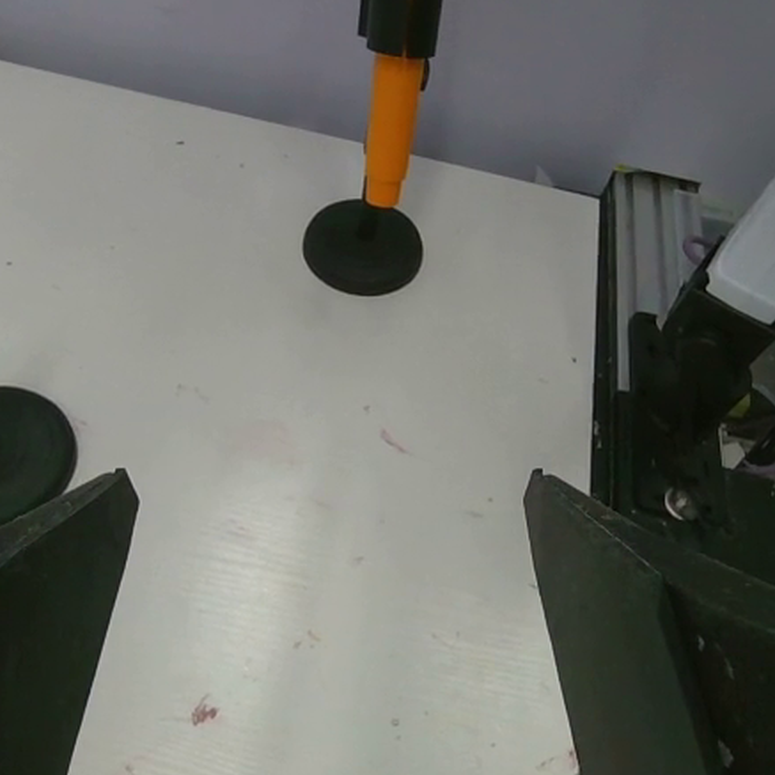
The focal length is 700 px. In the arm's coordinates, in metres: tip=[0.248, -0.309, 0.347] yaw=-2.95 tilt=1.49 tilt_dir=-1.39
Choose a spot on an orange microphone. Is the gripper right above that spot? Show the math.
Orange microphone: at (394, 105)
Where the gripper would land: (294, 749)
Offset right in the image ~ 0.045 m
Offset up in the image ~ 0.365 m
Image right, in the arm's axes = (cos(yaw), sin(yaw)) = (cos(-2.95), sin(-2.95)) = (-0.982, -0.190)
Image up, in the arm's axes = (-sin(yaw), cos(yaw)) = (0.190, -0.982)
Move = offset right * image right + offset up * image up = 0.045 * (-0.982, -0.190) + 0.365 * (0.190, -0.982) = (0.025, -0.367) m
New position = tip + move = (0.248, -0.309) + (0.025, -0.367) = (0.273, -0.676) m
Distance to move = sqrt(0.025**2 + (-0.367)**2) = 0.368 m
Lined up (within 0.02 m)? 0.368 >= 0.02, so no
